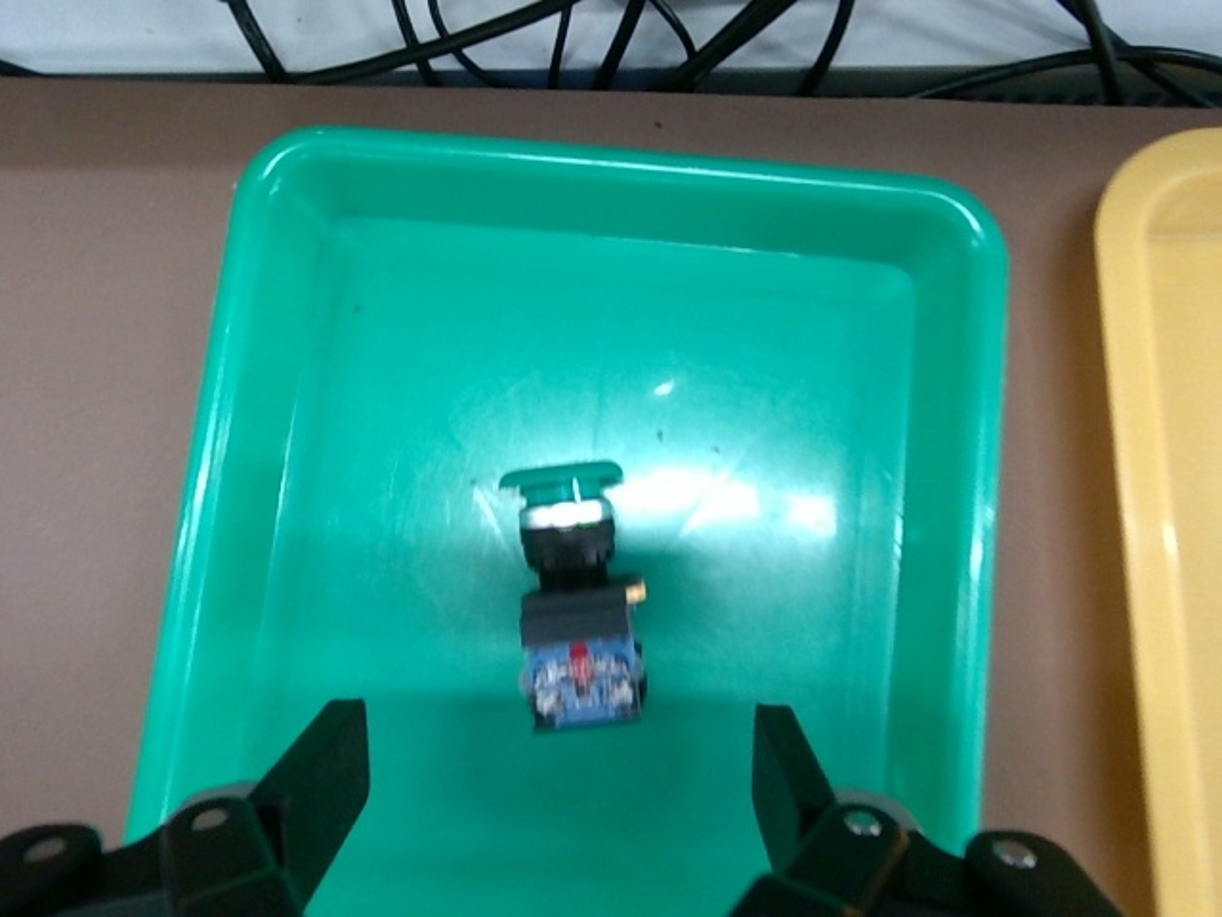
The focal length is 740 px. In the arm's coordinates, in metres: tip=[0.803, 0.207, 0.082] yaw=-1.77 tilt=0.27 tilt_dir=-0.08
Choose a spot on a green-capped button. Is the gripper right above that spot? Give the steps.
Green-capped button: pixel (573, 602)
Spot straight below the gripper: (583, 692)
Offset right in the picture ~ -0.003 m
Offset up in the picture ~ 0.026 m
Picture right, in the arm's axes = (cos(yaw), sin(yaw)) = (cos(-1.77), sin(-1.77)) = (-0.198, -0.980)
Picture up, in the arm's axes = (-sin(yaw), cos(yaw)) = (0.980, -0.198)
Move = offset right * picture right + offset up * picture up = -0.003 * (-0.198, -0.980) + 0.026 * (0.980, -0.198) = (0.026, -0.002) m
New position = tip + move = (0.803, 0.207) + (0.026, -0.002) = (0.829, 0.205) m
Distance to move = sqrt(0.026**2 + (-0.002)**2) = 0.026 m
Lined up (within 0.02 m)? 0.026 >= 0.02, so no
